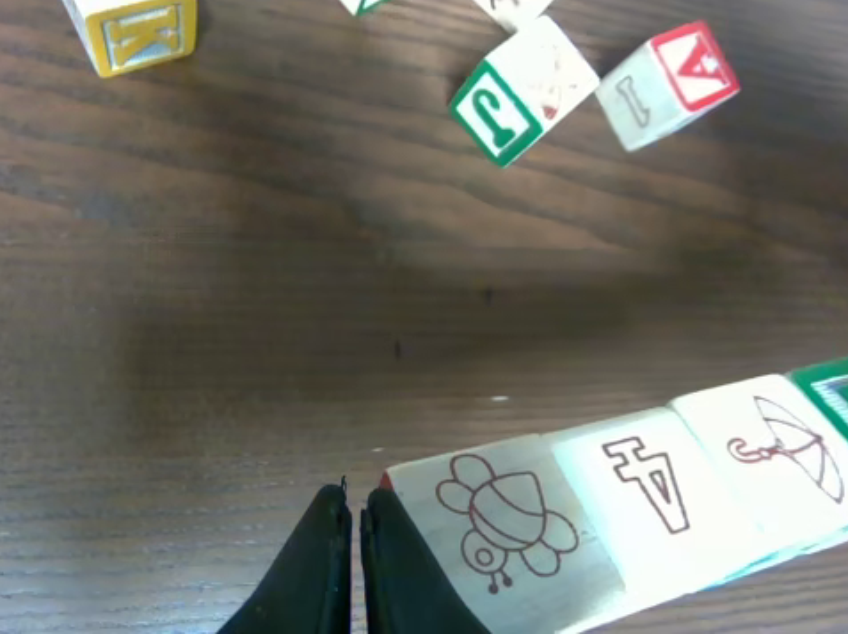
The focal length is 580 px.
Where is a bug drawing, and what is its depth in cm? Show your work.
Position in the image: (520, 528)
Opposite edges: (456, 458), (543, 576)
Size in the image = sqrt((543 - 456)^2 + (576 - 458)^2) = 147 px
True size: about 2.2 cm
Depth = focal length * true size / size in the image = 580 * 2.2 / 147 = 8.7 cm
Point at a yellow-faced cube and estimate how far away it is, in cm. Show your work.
Position in the image: (136, 29)
Opposite edges: (80, 36), (194, 36)
Size in the image = 194 - 80 = 114 px
True size: about 3.2 cm
Depth = focal length * true size / size in the image = 580 * 3.2 / 114 = 16.3 cm
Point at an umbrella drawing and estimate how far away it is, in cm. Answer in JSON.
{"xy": [800, 444], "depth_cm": 10.9}
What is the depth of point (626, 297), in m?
0.210
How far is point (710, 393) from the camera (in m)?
0.113
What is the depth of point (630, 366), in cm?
20.5
